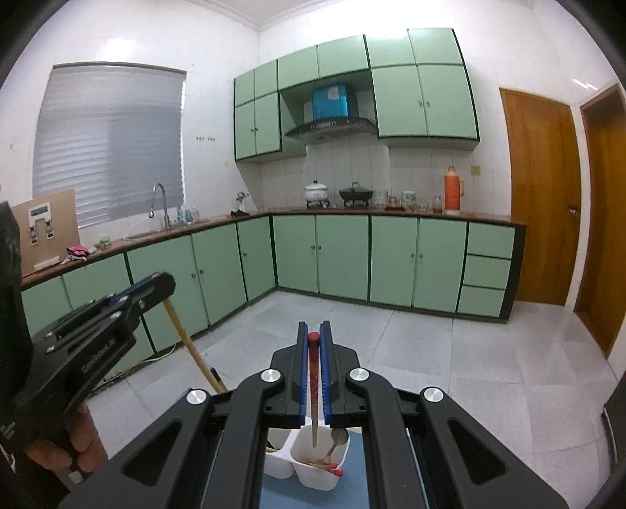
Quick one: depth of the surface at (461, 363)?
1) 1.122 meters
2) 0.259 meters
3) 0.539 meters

1

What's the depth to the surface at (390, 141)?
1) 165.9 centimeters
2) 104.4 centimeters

1

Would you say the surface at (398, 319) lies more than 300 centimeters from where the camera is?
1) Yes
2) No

2

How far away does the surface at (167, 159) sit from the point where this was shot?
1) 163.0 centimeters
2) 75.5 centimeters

1

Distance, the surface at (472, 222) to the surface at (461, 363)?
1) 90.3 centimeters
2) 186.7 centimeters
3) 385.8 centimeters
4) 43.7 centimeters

1

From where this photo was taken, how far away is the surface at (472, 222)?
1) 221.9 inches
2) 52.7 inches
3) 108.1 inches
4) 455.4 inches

2

